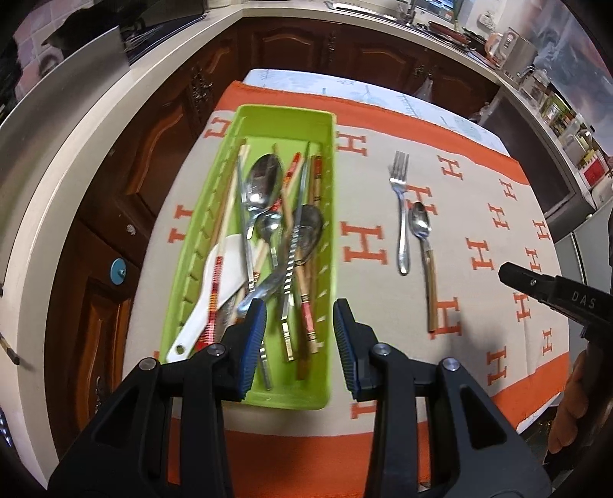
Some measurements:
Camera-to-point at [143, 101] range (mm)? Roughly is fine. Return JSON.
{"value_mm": 230}
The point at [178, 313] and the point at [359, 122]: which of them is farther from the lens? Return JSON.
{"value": "point at [359, 122]"}
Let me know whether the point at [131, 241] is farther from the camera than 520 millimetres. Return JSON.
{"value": false}
